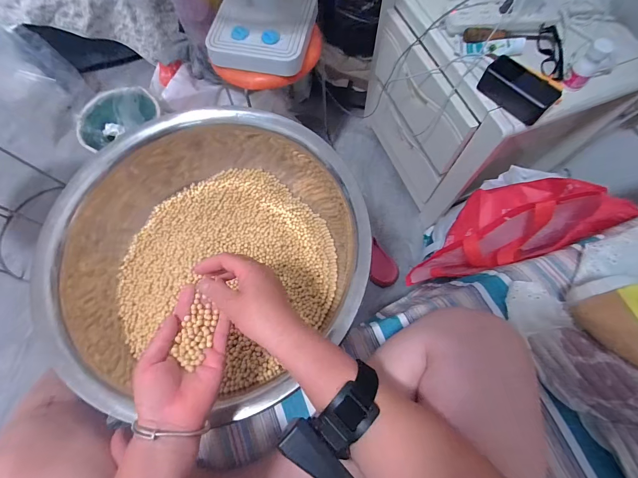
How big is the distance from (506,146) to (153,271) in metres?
1.066

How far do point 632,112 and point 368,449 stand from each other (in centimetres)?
98.3

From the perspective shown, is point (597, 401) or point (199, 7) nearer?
point (597, 401)

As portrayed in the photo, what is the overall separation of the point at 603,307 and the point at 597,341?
42 millimetres

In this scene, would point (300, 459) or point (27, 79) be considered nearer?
point (300, 459)

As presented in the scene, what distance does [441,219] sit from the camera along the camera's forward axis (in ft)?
3.059

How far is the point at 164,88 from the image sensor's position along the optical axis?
103.0 centimetres

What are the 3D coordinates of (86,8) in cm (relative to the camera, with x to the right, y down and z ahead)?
(-82.9, -82.4, 111.8)

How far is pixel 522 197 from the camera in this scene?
2.234 ft

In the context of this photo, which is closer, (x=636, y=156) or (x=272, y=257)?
(x=272, y=257)

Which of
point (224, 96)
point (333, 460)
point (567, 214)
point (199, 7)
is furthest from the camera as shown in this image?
point (224, 96)

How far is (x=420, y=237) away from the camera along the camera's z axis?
1.025m

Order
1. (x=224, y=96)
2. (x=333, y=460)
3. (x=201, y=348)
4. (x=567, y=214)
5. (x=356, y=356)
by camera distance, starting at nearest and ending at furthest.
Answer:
(x=333, y=460), (x=201, y=348), (x=356, y=356), (x=567, y=214), (x=224, y=96)

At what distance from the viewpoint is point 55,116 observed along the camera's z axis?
3.973 ft

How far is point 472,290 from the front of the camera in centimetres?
46.6

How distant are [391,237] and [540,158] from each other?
52.5 cm

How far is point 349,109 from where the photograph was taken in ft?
3.900

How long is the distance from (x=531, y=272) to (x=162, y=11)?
154.6 centimetres

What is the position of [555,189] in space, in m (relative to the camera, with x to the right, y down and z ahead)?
(0.505, -0.106, 0.668)

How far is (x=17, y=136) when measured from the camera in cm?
120.7

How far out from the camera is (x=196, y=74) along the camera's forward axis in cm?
108.9

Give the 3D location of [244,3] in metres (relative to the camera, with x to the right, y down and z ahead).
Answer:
(-0.180, -0.570, 0.757)

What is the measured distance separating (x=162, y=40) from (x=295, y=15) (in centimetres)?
85.0
